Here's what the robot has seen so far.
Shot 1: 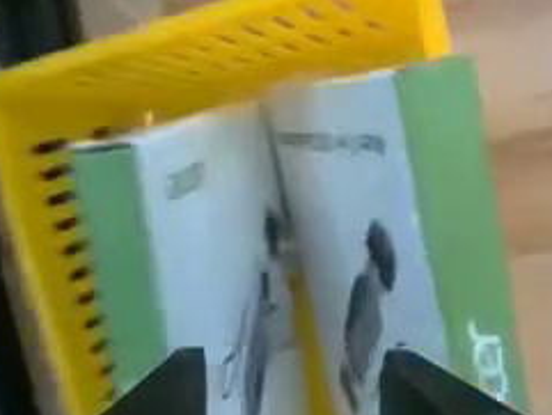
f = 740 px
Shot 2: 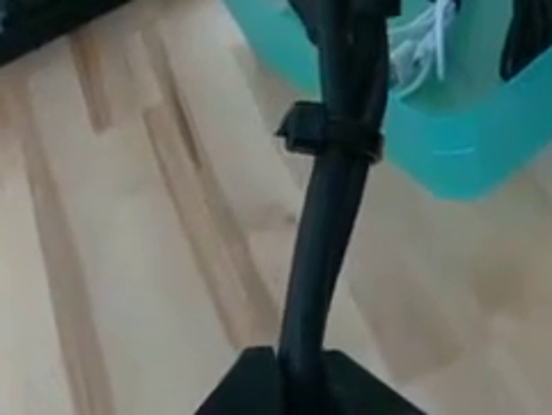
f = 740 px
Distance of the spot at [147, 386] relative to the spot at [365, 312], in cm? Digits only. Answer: 9.9
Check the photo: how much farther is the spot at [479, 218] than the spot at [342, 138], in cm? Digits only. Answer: 21.7
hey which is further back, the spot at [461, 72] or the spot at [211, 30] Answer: spot at [211, 30]
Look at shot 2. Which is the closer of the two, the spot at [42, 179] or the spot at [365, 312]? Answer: spot at [365, 312]
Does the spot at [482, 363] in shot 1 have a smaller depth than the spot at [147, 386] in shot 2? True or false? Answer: true
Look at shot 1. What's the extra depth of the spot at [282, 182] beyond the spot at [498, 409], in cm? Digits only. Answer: 11.4
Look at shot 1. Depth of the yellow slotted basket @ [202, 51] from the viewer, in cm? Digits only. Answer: 18.0
